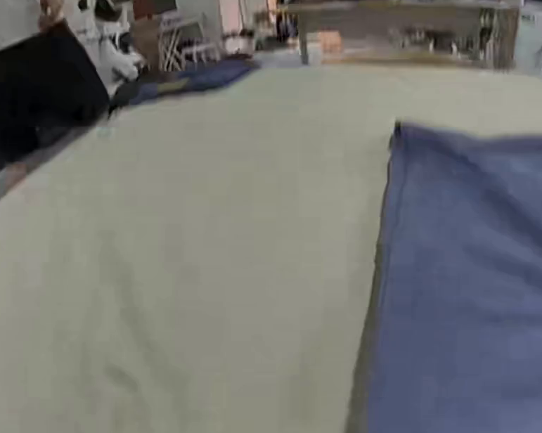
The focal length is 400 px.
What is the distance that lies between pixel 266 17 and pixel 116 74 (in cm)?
252.3

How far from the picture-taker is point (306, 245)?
298 mm

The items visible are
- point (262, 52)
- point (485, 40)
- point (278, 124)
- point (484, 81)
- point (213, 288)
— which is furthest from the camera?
point (262, 52)

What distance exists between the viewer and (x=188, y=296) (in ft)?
0.91

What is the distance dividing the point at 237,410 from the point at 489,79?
0.86m

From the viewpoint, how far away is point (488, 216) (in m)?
0.27

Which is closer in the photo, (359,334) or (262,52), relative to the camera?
(359,334)

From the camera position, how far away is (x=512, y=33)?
48.88 inches

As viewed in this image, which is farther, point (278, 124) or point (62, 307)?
point (278, 124)

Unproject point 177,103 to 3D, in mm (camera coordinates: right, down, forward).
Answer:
(-207, -240, 848)

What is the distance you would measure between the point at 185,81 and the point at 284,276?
29.73 inches

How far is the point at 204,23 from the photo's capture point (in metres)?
5.63

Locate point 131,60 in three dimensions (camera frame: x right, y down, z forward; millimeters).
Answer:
(-1321, -1405, 3453)

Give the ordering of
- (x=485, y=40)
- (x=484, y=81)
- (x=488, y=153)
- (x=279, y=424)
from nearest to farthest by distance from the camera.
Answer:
(x=279, y=424), (x=488, y=153), (x=484, y=81), (x=485, y=40)

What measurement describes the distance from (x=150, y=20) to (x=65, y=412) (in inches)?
212.10

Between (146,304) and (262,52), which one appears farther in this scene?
(262,52)

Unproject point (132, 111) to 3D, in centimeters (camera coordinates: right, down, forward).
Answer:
(-32.5, -24.4, 89.9)

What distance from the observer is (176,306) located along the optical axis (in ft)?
0.89

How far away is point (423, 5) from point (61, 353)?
1542mm

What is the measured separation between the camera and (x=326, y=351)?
20.8 centimetres

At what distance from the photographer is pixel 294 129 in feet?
1.78

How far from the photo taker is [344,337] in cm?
21.3

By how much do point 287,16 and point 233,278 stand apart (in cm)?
151.3
